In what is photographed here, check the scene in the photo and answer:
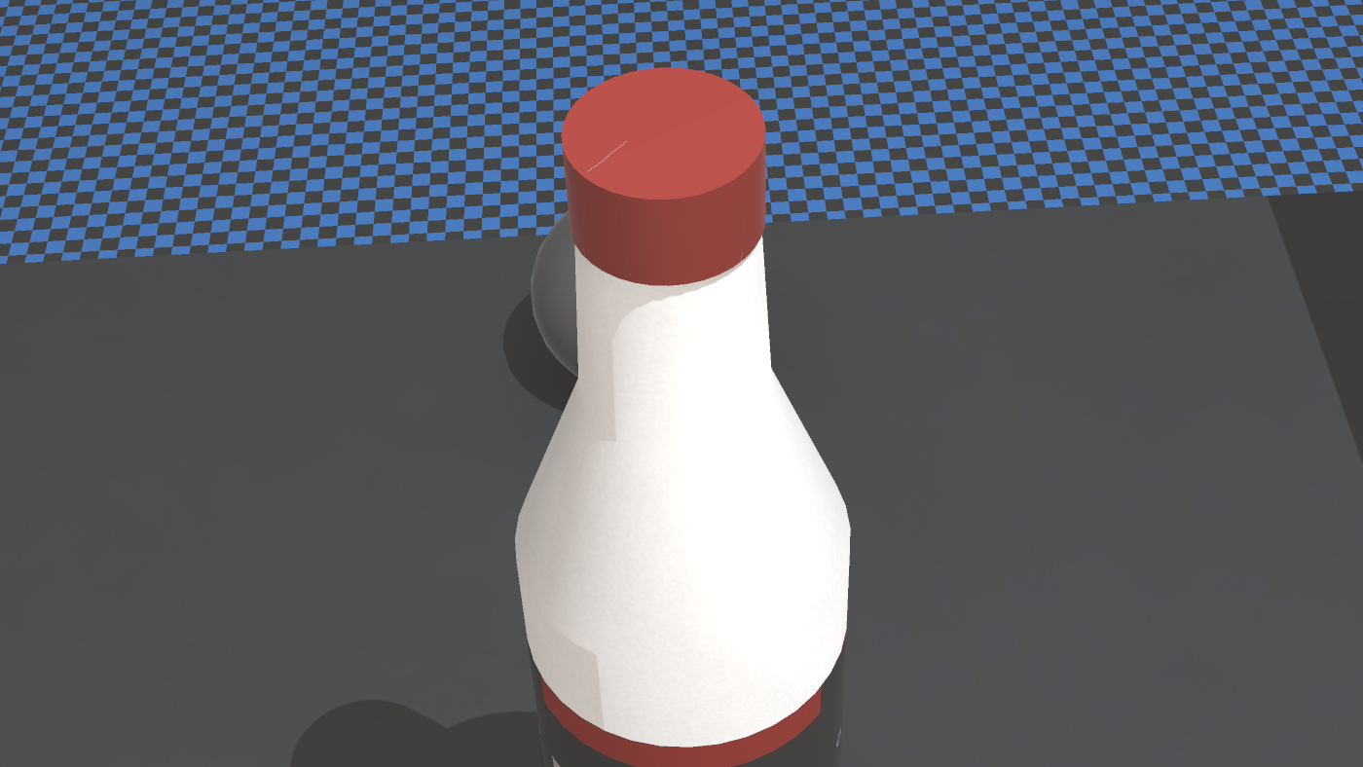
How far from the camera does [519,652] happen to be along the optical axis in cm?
52.9

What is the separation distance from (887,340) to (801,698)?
0.780 ft

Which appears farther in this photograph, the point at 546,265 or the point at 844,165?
the point at 844,165

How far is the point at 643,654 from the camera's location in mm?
355

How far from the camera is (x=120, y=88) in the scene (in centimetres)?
187.9

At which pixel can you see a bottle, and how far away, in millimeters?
[680,462], 337 millimeters

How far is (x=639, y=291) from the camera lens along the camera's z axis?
313 millimetres

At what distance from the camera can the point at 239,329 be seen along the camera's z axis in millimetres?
611

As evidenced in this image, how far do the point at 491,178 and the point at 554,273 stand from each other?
123.7cm

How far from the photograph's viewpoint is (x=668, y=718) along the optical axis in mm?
366

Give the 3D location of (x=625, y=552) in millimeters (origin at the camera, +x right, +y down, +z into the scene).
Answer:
(-9, 28, 347)

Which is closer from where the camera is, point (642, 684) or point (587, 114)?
point (587, 114)

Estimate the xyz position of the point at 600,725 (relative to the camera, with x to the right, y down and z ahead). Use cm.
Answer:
(-1.4, 6.1, 37.5)

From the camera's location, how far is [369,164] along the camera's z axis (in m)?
1.80

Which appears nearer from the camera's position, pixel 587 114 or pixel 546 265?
pixel 587 114

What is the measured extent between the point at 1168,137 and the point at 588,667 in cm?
151.2

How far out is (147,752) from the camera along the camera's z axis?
0.51 metres
